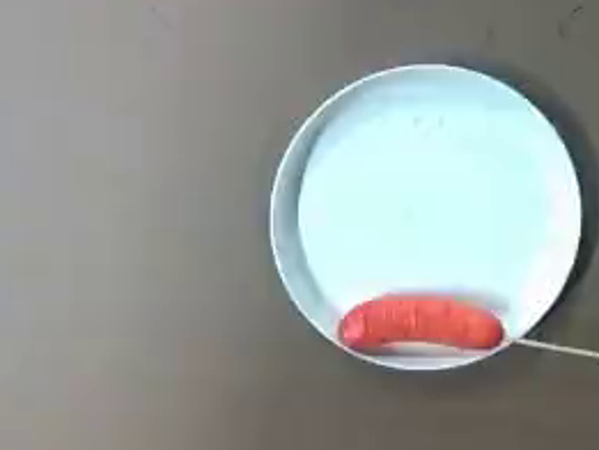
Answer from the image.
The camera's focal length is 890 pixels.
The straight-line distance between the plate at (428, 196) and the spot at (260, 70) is 13 cm.
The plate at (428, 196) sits 54 cm from the camera.
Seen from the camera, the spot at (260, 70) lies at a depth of 54 cm.
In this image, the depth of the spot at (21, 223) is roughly 56 cm.
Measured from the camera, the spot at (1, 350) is 57 cm away.
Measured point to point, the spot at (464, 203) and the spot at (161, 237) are 19 cm apart.
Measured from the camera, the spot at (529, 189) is 53 cm away.
